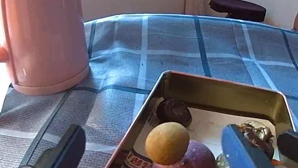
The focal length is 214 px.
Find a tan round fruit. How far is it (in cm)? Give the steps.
Pixel: (167, 143)
Endpoints: (146, 137), (187, 148)
Size in the image = sqrt((187 - 146)**2 + (148 - 137)**2) = 42 px
Actual size ~ 2.6 cm
Depth = focal length * actual size / size in the image = 214 * 2.6 / 42 = 13.2 cm
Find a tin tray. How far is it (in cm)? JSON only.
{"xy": [228, 89], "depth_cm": 23.9}
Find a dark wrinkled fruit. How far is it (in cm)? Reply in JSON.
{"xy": [258, 136], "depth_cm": 17.3}
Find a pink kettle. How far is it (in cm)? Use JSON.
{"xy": [43, 6], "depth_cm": 24.0}
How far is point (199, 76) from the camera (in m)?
0.244
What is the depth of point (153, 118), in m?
0.234
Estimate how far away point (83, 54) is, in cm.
31.9
